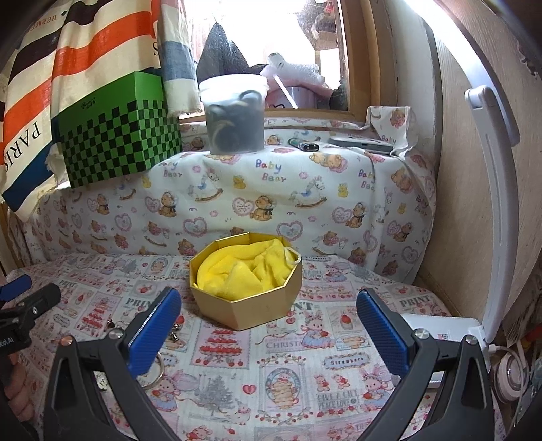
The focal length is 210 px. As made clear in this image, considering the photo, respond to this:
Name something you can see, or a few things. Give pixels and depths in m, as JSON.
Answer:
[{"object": "gold octagonal box", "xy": [246, 288], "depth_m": 0.173}]

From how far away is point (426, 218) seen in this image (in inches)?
10.18

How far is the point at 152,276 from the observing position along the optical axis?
0.251 meters

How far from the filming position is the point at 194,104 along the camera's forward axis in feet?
0.850

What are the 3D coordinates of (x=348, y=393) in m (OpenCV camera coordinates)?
(0.062, 0.135, 0.113)

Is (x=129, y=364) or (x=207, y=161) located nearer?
(x=129, y=364)

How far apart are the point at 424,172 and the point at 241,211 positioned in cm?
26.3

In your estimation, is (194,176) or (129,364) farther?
(194,176)

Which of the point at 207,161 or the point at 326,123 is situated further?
the point at 326,123

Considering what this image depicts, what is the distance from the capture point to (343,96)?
0.367 m

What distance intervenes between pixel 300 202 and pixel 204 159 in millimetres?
132

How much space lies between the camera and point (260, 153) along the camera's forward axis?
0.244m

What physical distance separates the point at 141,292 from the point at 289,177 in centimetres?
24.0

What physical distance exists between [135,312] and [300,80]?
0.487m

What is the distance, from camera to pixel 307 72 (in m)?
0.347

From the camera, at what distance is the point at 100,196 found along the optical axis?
0.248 m

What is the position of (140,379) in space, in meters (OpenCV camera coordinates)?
(-0.115, 0.139, 0.115)

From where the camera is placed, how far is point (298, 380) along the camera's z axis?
0.128 meters
